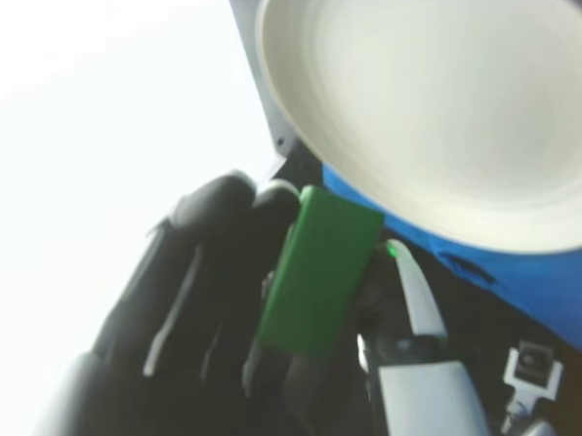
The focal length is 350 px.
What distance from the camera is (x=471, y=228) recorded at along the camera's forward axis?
0.628 ft

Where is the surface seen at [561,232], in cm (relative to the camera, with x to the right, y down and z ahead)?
(12.7, 0.6, 15.0)

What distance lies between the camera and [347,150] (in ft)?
0.704

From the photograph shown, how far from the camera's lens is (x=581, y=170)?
14.1 cm

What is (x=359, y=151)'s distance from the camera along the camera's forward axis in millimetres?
214

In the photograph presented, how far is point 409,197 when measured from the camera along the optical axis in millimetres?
213

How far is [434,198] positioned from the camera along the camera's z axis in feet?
0.675

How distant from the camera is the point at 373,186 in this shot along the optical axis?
0.218m

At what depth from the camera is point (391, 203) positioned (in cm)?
21.5

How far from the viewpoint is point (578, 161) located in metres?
0.141
